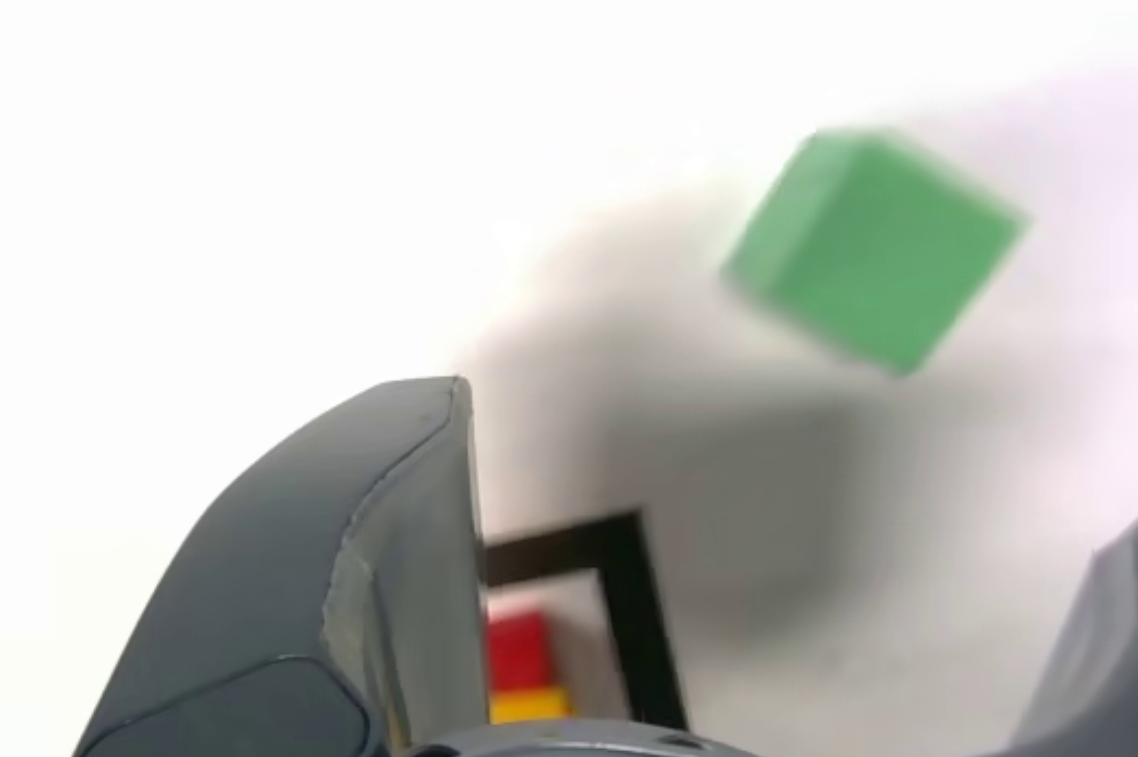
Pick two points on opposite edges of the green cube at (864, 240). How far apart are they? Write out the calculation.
Physical size ≈ 5.2 cm
Endpoints: (776, 182), (965, 307)
Apparent size = √((965 − 776)² + (307 − 182)²) = 227 px
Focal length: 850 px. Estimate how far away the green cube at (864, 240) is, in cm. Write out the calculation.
Distance from the camera = focal length × physical size ÷ apparent size = 850 × 5.2 ÷ 227 = 19.5 cm
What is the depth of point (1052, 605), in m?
0.25
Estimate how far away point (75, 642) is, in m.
0.28
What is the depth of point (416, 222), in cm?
22.2
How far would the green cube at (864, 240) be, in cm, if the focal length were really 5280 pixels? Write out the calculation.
Distance from the camera = focal length × physical size ÷ apparent size = 5280 × 5.2 ÷ 227 = 121.0 cm
